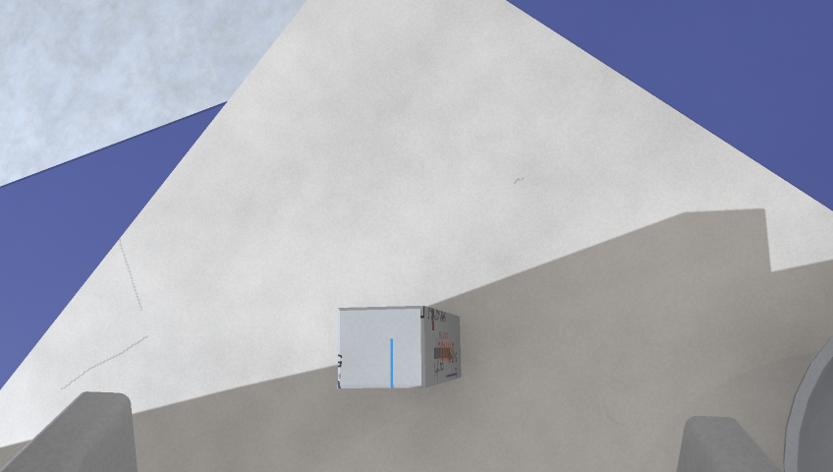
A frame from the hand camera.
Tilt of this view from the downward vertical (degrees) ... 15°
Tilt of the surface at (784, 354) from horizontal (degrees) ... 0°
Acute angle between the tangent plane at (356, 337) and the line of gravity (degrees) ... 90°
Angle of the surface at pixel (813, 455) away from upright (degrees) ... 44°
